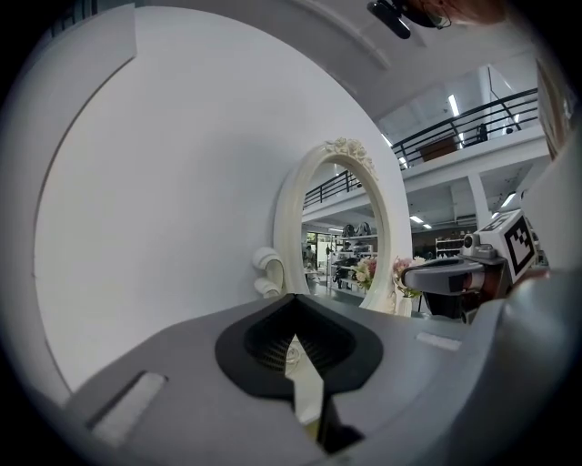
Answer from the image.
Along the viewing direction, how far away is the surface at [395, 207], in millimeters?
616 millimeters
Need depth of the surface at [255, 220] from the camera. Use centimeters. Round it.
30 centimeters
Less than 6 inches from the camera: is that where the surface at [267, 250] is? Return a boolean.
false
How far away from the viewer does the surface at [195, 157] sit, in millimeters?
250 millimeters
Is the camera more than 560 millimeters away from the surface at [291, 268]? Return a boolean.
false
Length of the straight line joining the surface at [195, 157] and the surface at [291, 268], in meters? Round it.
0.33 meters
